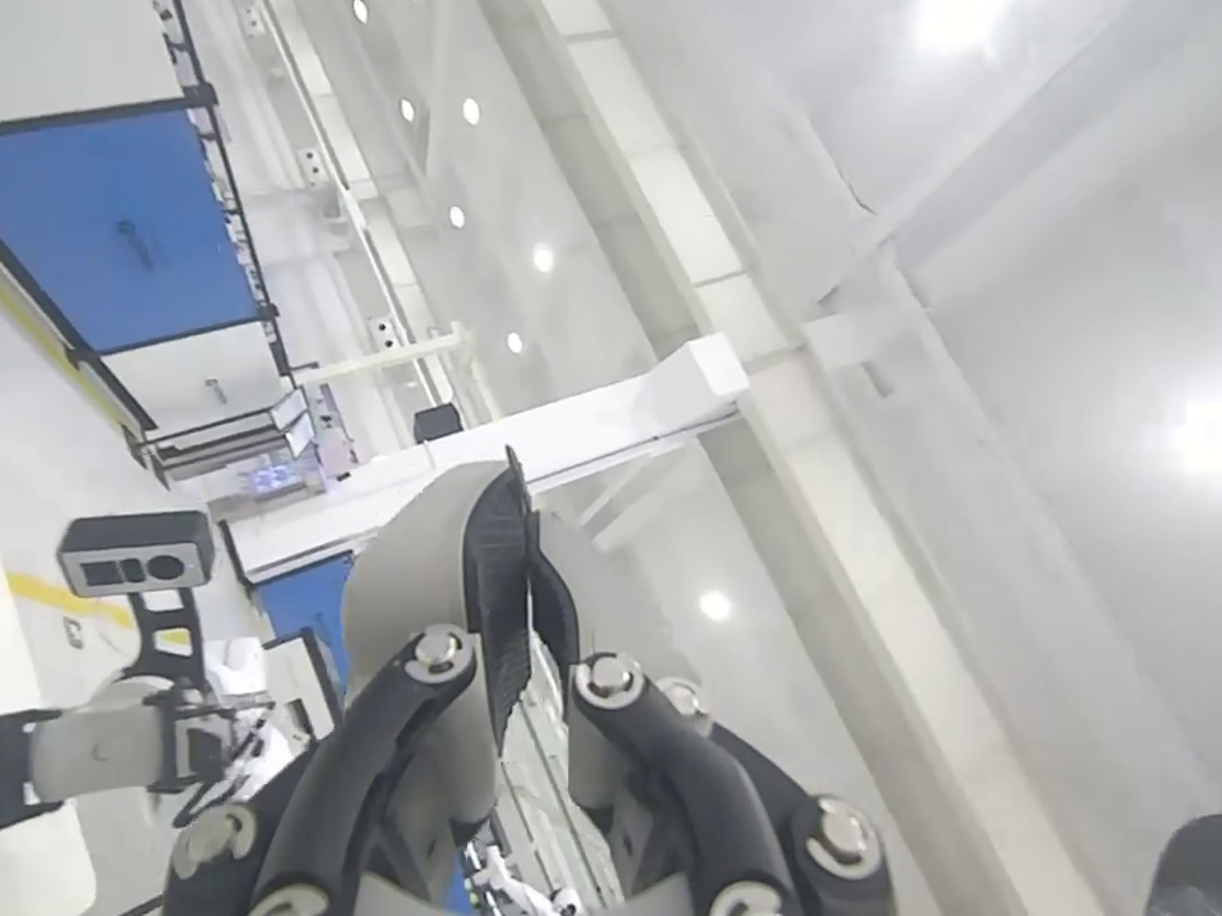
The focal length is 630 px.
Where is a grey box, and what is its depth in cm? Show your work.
Pixel: (157, 549)
Edges: (133, 515), (139, 592)
Size in the image = √((139 − 133)² + (592 − 515)²) = 77 px
True size ≈ 4.2 cm
Depth = focal length × true size / size in the image = 630 × 4.2 / 77 = 34.4 cm
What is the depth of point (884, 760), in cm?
304.3
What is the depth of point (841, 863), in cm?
6.9
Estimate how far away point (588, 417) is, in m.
3.118
